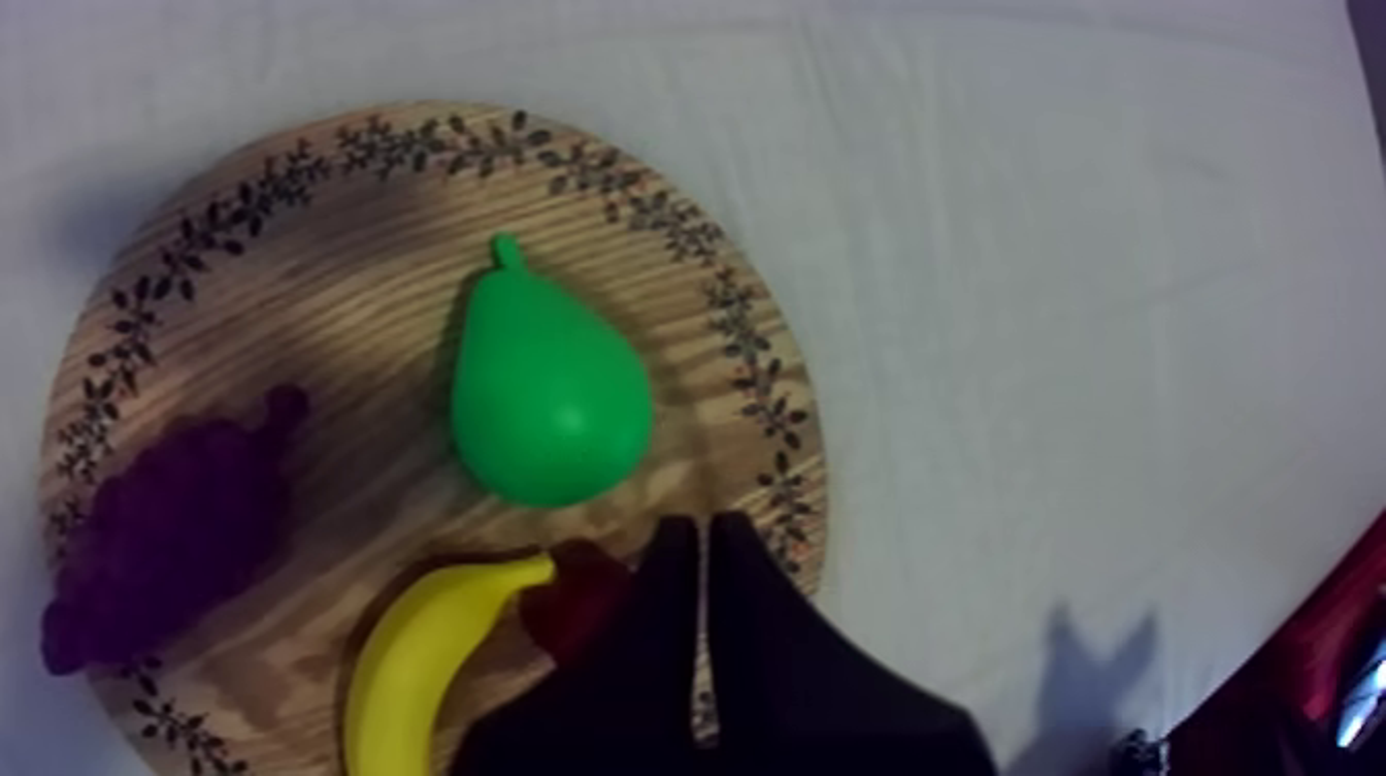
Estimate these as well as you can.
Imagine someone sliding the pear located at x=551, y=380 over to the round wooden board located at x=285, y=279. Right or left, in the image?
Left
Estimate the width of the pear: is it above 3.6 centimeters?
Yes
